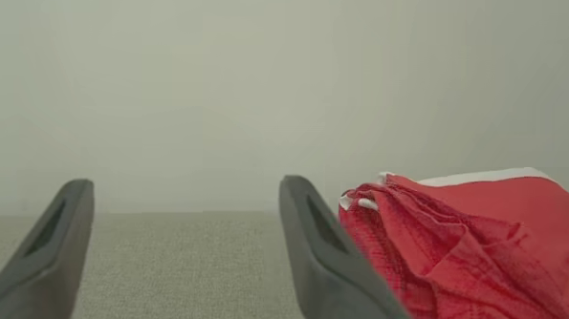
Q: how far is the garment seen at <547, 297> from the surface at <453, 306> in real life
Reply in plain English.
A: They're about 4.3 cm apart.
Q: Please tell me the depth of the garment seen at <547, 297> as seen from the camera. Reply in plain English.
A: It's 24.5 cm away.
Q: Please tell me the depth of the surface at <117, 90> as seen from the camera. Reply in plain English.
A: It's 54.5 cm away.
Q: how far away is the surface at <453, 306> from the camera in this shot
Reply in plain English.
A: Its depth is about 24.9 cm.
Q: Depth estimate for the surface at <332, 89>, please. Reply in plain English.
A: Somewhere near 57.5 cm.
Q: Tell me the distance from the viewpoint to the surface at <162, 87>. Reply in plain English.
A: Roughly 55.1 cm from the viewpoint.
